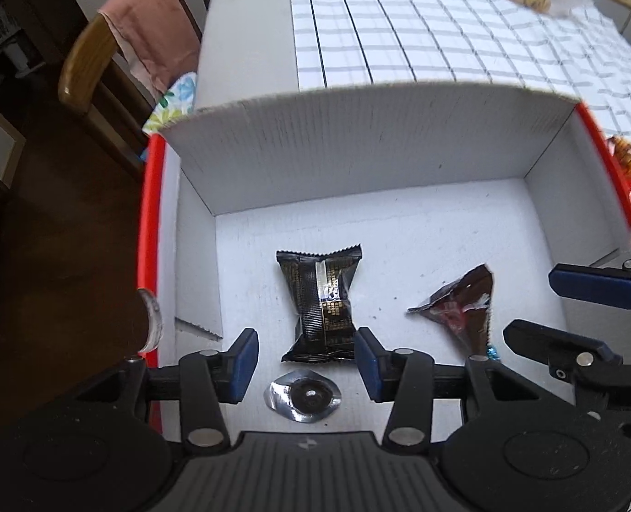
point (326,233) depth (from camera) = 25.4 centimetres.
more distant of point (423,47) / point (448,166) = Point (423,47).
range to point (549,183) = 22.3 centimetres.
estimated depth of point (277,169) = 22.0 centimetres.
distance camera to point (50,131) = 134.6 centimetres.
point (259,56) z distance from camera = 33.0 centimetres.
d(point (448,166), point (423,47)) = 19.4 centimetres.
